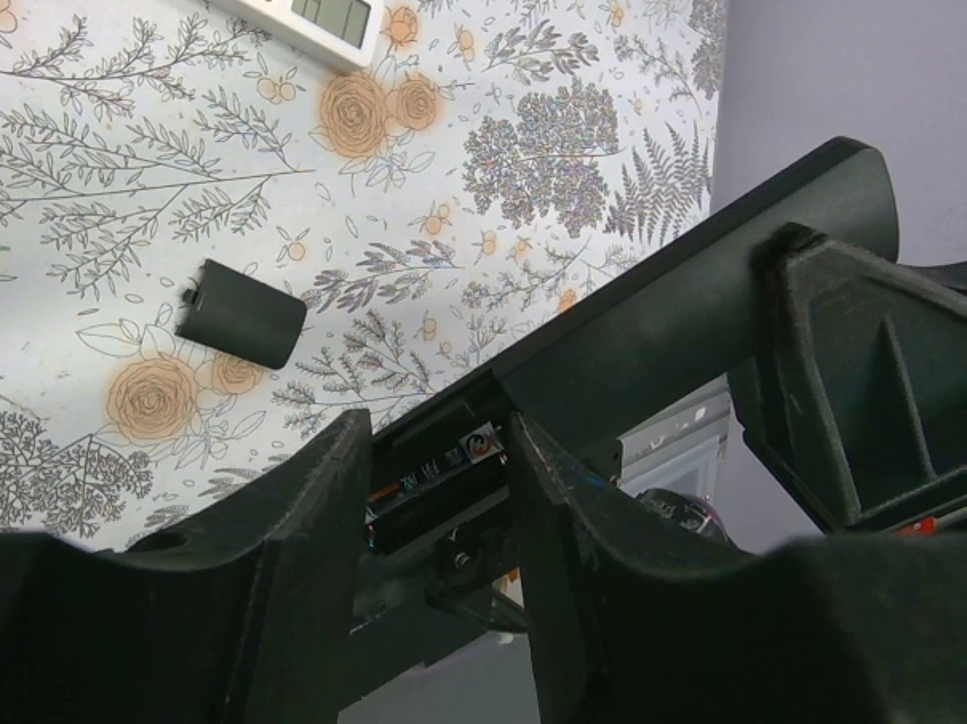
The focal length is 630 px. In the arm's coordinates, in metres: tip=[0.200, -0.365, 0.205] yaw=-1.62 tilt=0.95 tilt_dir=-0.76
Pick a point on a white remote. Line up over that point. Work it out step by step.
White remote: pixel (307, 3)
Spot straight below the gripper: (437, 428)
Gap right in the picture ≈ 0.063 m, after correcting for the viewing angle (in raw pixels, the point is left of the landing spot)
Gap up in the picture ≈ 0.141 m
Picture right, in the arm's axes = (cos(yaw), sin(yaw)) = (cos(-1.62), sin(-1.62)) = (-0.049, -0.999)
Picture up, in the arm's axes = (-sin(yaw), cos(yaw)) = (0.999, -0.049)
Move = gap right × picture right + gap up × picture up = 0.063 × (-0.049, -0.999) + 0.141 × (0.999, -0.049) = (0.138, -0.070) m
Goal = tip + move = (0.200, -0.365) + (0.138, -0.070) = (0.338, -0.435) m
Length of the move = √(0.138² + (-0.070)²) = 0.155 m
Lined up before the move (within 0.02 m)? 0.155 ≥ 0.02, so no
